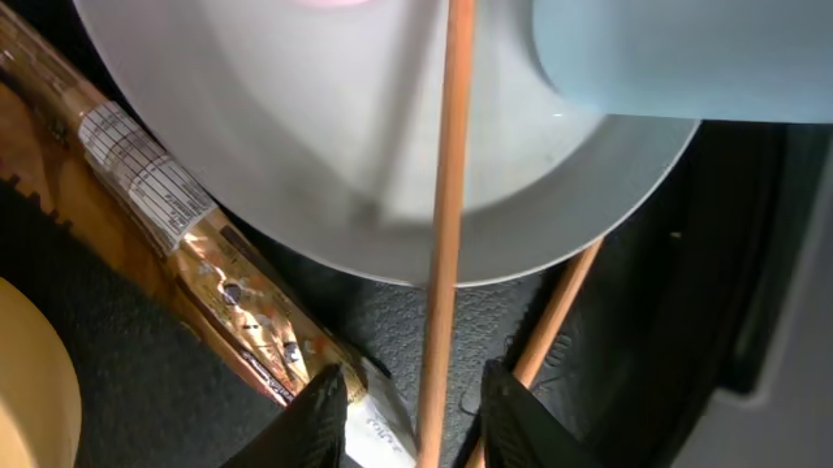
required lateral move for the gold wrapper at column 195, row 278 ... left
